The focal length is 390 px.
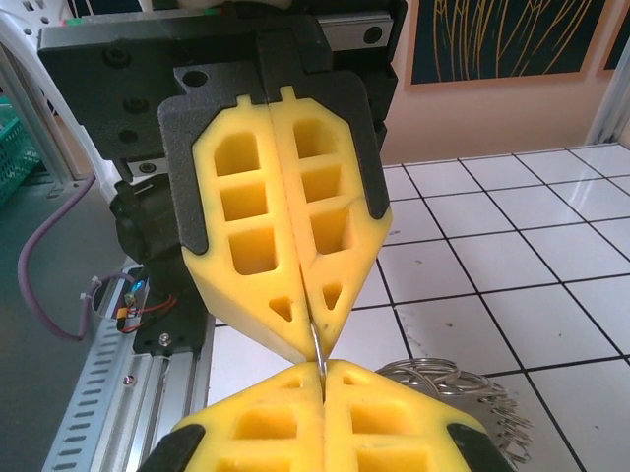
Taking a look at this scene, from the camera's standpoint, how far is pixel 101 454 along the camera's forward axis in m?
0.324

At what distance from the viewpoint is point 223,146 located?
95 millimetres

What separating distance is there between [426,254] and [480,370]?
0.550ft

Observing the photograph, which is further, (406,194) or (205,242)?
(406,194)

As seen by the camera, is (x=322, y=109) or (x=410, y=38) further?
(x=410, y=38)

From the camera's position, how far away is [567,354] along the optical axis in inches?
14.78

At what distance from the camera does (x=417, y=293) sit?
1.462 feet

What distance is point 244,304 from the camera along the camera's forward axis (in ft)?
0.289

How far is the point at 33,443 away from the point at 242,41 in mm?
396

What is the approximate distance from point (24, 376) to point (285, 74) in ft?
1.452

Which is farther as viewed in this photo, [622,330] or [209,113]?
[622,330]

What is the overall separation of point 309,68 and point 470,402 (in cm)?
31.8

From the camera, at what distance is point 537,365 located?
368 mm

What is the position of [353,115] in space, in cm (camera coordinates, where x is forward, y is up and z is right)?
(10.0, 3.2, 1.0)

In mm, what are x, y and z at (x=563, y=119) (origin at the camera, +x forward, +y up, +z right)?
(739, 232, 478)

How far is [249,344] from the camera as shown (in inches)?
15.83

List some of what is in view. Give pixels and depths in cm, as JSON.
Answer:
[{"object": "green basket", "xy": [15, 147], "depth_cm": 65.3}]

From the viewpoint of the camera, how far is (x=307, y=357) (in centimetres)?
9.0
